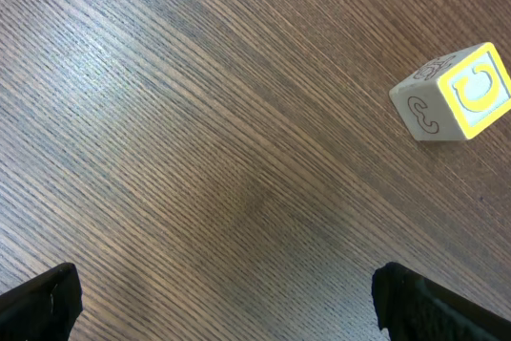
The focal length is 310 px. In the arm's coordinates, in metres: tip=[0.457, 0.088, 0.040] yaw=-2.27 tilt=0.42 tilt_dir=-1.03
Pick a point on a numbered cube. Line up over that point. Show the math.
Numbered cube: at (457, 94)
Spot straight below the gripper: (214, 233)
Gap right in the picture ≈ 0.097 m
Gap up in the picture ≈ 0.063 m
Picture right, in the arm's axes = (cos(yaw), sin(yaw)) = (cos(-2.27), sin(-2.27)) = (-0.644, -0.765)
Picture up, in the arm's axes = (-sin(yaw), cos(yaw)) = (0.765, -0.644)
Move = gap right × picture right + gap up × picture up = 0.097 × (-0.644, -0.765) + 0.063 × (0.765, -0.644) = (-0.014, -0.115) m
Goal = tip + move = (0.457, 0.088) + (-0.014, -0.115) = (0.443, -0.027) m
Length of the move = √((-0.014)² + (-0.115)²) = 0.116 m
Lined up before the move (within 0.02 m)? 0.116 ≥ 0.02, so no
